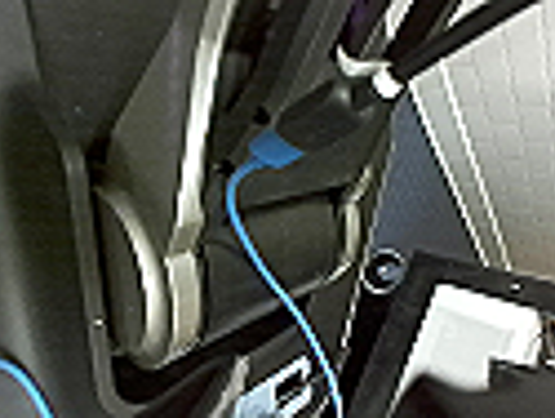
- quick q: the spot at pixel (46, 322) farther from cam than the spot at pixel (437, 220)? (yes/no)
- no
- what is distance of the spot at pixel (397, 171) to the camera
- Around 1163 mm.
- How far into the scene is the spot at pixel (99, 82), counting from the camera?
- It's about 294 mm away.
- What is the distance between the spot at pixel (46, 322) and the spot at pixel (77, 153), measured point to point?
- About 106 mm.
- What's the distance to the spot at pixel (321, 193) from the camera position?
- Close to 283 mm.
